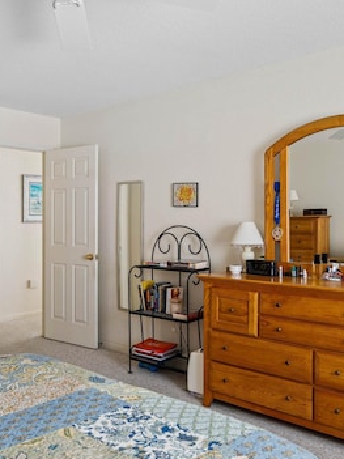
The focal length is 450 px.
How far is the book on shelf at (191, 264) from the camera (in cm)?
371.5
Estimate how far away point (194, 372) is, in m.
3.33
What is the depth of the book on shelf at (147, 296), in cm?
389.8
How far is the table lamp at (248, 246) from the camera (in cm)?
325.4
